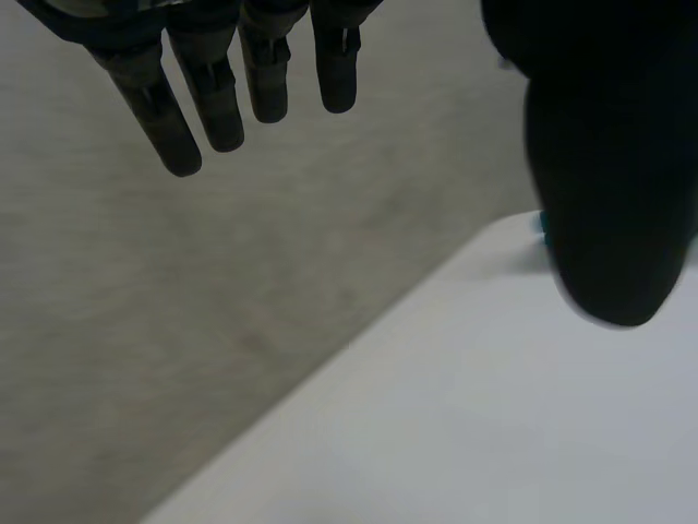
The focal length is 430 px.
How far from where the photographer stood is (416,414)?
46.1cm

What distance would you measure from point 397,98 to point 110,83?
1.665ft

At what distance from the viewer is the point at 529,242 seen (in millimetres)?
748

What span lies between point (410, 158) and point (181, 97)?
1.439 ft

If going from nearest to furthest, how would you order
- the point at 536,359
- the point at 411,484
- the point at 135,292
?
the point at 411,484 → the point at 536,359 → the point at 135,292

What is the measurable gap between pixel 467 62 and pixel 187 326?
0.829 meters

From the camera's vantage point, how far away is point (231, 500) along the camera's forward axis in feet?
1.602

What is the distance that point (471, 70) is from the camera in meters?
0.980

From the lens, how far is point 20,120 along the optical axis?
513mm

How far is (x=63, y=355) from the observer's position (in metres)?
0.520

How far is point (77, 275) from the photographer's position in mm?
534

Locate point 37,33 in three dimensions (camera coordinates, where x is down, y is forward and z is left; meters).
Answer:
(-0.289, 0.528, 0.388)

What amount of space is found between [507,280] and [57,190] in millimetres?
629

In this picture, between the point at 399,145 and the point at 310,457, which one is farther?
the point at 399,145

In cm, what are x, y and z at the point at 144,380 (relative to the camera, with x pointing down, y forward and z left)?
(15.3, 56.7, 27.4)

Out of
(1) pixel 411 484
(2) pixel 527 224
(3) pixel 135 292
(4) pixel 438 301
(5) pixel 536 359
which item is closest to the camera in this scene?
(1) pixel 411 484

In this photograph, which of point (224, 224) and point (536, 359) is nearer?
point (536, 359)

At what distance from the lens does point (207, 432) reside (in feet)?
1.991

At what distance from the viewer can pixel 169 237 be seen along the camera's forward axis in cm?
59.8

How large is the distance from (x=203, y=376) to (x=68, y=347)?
0.566 ft

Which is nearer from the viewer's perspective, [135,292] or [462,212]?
[135,292]

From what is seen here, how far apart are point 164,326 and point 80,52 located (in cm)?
37.5

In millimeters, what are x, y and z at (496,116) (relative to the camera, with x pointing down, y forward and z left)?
(-357, 1017, -350)
